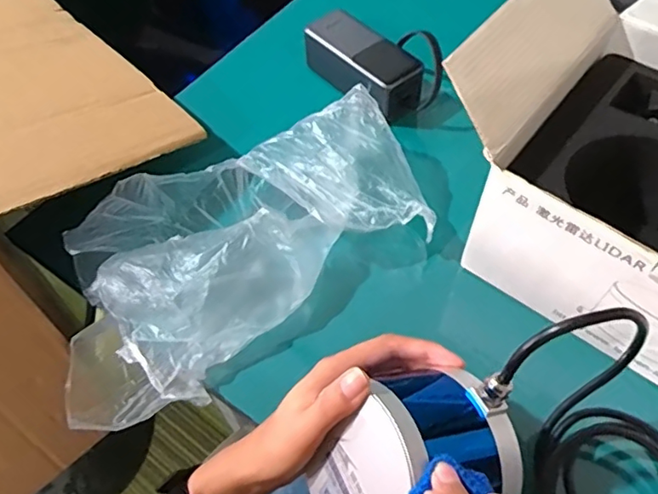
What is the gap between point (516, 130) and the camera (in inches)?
14.96

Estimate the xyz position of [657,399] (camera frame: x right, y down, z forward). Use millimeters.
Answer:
(239, 111, 405)

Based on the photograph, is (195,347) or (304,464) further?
(195,347)

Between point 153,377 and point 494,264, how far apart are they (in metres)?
0.266

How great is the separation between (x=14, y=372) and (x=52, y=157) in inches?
6.59

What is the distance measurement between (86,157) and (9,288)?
0.118 meters

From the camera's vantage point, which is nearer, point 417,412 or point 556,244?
point 417,412

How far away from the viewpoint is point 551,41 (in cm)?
40.4

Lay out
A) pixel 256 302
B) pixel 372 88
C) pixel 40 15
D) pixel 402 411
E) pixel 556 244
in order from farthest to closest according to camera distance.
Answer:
1. pixel 40 15
2. pixel 372 88
3. pixel 256 302
4. pixel 556 244
5. pixel 402 411

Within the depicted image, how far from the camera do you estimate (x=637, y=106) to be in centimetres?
43.1

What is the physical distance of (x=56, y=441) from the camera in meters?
0.439

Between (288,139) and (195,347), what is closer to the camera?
(195,347)

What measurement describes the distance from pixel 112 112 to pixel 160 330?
218mm

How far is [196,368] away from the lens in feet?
1.338

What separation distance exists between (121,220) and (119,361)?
106mm

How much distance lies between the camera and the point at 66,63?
21.22 inches

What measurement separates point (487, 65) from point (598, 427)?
255 millimetres

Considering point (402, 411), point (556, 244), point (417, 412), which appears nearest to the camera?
point (402, 411)

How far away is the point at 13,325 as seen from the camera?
404mm

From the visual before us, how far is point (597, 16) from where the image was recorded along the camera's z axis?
439 mm

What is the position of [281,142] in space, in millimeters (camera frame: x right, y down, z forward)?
(-41, -91, 483)

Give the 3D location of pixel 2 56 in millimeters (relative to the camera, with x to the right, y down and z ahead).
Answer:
(-312, -182, 530)

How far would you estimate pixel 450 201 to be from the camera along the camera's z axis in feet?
1.675
